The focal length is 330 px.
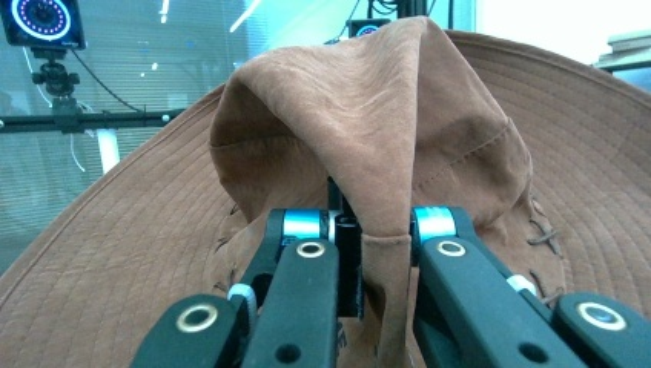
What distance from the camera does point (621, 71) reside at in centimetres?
252.8

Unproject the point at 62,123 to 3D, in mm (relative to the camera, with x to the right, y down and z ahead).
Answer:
(-633, -145, 796)

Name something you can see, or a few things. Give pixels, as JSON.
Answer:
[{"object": "hat", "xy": [369, 115]}]

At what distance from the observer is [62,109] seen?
2.571ft

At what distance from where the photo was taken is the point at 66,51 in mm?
716

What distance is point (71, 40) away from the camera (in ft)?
2.290

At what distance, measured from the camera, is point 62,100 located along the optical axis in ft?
2.553

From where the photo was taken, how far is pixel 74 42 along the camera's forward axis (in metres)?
0.702

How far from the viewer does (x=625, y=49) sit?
7.726 feet

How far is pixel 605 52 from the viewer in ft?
8.369
